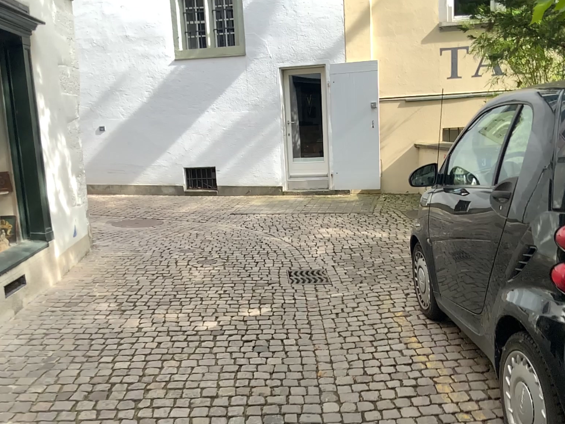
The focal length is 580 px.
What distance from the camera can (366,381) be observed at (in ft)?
10.7

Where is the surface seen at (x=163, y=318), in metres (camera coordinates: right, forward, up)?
(-0.91, 4.47, -0.81)

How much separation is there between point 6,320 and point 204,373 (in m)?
1.79

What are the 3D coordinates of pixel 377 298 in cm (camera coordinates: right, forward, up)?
(79, 483, -72)

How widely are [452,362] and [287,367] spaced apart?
0.98m

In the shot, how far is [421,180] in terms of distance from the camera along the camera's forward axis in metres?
3.57

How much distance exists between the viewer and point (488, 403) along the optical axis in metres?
2.90

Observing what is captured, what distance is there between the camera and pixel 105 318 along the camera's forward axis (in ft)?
14.7

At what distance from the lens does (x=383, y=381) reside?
3247 mm

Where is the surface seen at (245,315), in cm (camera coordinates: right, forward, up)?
(-28, 453, -80)

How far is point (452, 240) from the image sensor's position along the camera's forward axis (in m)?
3.24

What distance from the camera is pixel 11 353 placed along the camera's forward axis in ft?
12.2

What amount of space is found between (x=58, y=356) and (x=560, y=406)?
2923mm

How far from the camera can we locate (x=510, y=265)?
2615 millimetres

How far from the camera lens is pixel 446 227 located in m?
3.27
